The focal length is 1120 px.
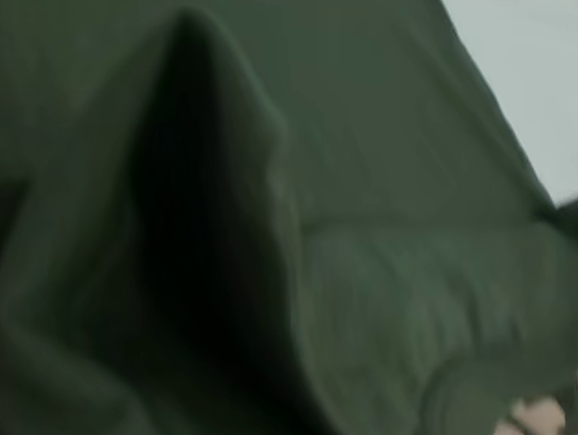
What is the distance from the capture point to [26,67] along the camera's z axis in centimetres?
34.7

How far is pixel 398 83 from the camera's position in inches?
21.92

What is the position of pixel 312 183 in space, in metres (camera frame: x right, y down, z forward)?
(0.009, -0.014, 0.449)

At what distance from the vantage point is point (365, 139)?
502 millimetres

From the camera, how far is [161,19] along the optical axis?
42.4 cm

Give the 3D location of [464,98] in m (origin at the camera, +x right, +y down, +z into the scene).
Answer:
(0.091, -0.062, 0.604)

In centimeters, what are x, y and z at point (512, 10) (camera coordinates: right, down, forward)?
(14.7, -13.8, 77.1)

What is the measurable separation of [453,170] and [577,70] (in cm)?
30.2

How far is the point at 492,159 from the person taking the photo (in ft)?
1.941

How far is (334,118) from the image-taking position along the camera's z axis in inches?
19.30

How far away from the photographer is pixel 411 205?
501 mm

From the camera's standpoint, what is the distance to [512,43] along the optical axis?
0.736 metres

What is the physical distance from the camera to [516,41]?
745 mm
